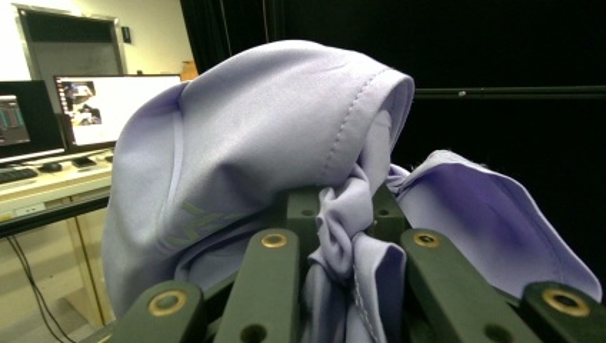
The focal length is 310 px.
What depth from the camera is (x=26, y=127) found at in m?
1.54

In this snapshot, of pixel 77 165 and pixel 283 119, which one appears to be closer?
pixel 283 119

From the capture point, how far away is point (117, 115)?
1839 mm

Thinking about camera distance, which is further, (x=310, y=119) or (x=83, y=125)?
(x=83, y=125)

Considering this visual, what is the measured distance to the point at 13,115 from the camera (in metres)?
1.50

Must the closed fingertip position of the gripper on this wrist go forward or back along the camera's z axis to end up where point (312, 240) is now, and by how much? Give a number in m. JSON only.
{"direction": "back", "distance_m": 0.037}

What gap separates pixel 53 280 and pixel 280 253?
1614 mm

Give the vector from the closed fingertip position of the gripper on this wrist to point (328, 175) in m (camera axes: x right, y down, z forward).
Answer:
(-0.002, -0.006, -0.023)

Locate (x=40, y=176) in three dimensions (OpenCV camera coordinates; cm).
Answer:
(-112.7, 2.0, 132.1)

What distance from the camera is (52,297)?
1.25 metres

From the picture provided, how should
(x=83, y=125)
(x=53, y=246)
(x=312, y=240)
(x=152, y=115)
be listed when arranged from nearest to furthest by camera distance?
(x=312, y=240)
(x=152, y=115)
(x=53, y=246)
(x=83, y=125)

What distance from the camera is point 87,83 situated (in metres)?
1.72

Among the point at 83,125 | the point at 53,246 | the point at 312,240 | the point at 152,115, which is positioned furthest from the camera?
the point at 83,125

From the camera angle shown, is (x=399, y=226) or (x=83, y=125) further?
(x=83, y=125)

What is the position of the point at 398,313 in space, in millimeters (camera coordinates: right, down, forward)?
(20, 30, 64)

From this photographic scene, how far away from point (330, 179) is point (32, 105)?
204.0 centimetres

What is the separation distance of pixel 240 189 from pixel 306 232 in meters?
0.03

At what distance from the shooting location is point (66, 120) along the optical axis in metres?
1.66

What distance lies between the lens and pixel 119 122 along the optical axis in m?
1.84

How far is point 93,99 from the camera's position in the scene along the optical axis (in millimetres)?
1746

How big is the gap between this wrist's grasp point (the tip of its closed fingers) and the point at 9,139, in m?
2.00

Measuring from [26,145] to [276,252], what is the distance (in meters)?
2.03

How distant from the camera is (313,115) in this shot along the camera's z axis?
9.0 centimetres

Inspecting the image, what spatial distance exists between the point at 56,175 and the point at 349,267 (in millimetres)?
1660

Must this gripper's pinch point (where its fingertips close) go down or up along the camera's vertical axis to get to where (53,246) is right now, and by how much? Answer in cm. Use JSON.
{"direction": "down", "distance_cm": 29.5}

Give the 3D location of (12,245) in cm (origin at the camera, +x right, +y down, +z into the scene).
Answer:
(-107.3, 27.1, 113.7)

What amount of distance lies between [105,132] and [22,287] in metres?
0.92
